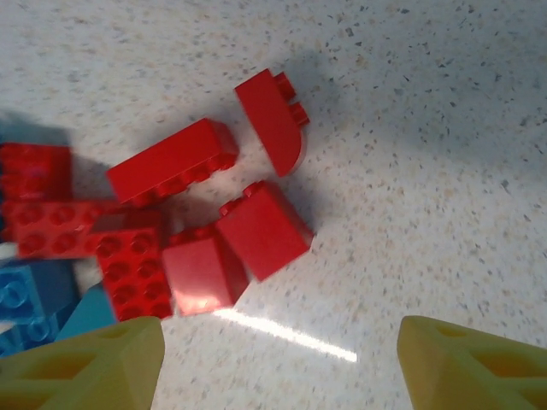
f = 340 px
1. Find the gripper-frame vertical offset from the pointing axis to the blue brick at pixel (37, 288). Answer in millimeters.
Down by 45 mm
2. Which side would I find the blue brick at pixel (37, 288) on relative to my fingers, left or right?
Left
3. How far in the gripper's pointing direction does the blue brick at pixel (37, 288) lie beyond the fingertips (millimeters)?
72 mm
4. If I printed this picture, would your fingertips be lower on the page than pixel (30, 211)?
Yes
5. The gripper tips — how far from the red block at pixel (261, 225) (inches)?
3.0 in
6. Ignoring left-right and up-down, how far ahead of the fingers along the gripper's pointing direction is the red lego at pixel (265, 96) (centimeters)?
9.4 cm
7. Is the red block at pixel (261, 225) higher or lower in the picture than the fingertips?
Higher
